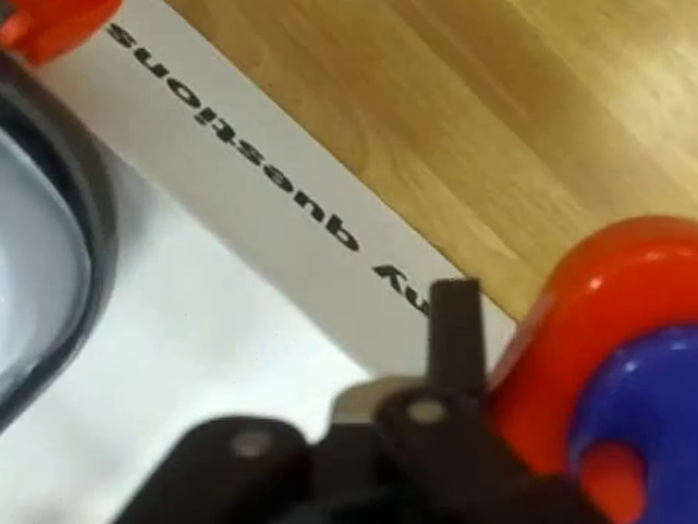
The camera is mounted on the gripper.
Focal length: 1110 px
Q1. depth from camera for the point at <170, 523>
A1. About 10.7 centimeters from the camera.

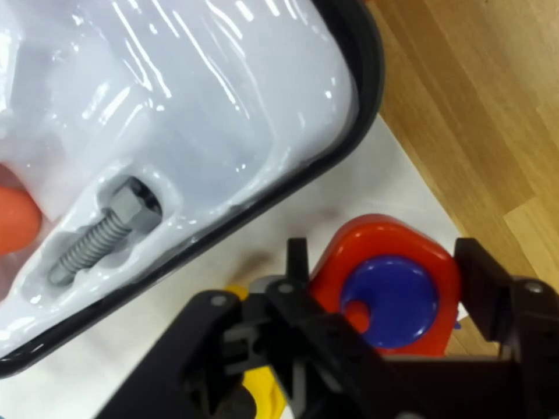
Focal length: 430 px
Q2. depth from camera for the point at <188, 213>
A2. About 15.9 centimeters from the camera.

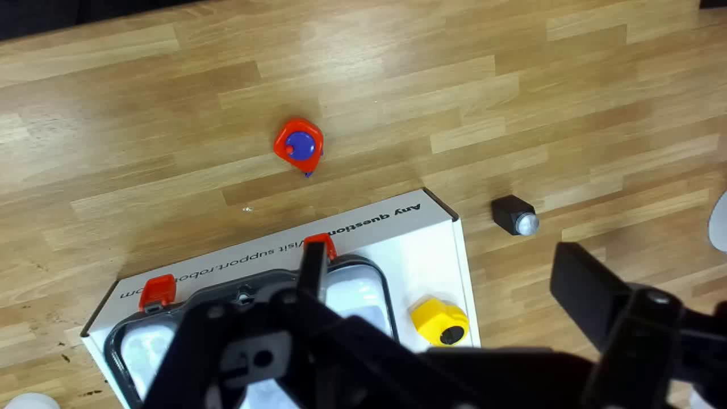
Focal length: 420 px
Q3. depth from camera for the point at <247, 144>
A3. About 50.2 centimeters from the camera.

